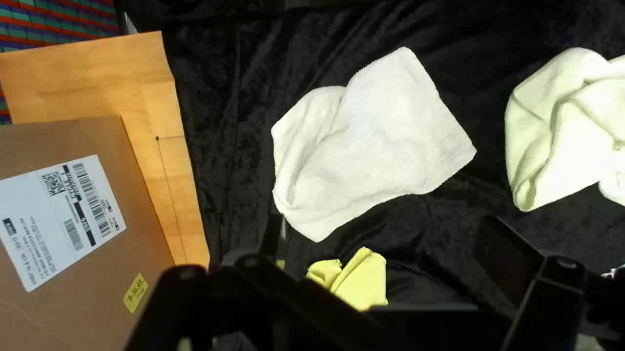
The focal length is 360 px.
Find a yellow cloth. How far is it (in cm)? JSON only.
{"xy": [362, 287], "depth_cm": 51.1}
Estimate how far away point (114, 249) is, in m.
0.44
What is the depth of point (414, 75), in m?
0.46
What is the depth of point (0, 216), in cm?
31.2
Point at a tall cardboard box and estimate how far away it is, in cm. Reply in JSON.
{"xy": [73, 234], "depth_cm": 38.3}
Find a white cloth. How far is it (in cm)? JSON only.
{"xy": [371, 146], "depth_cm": 45.5}
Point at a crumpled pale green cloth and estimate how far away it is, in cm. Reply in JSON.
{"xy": [576, 126], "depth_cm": 44.1}
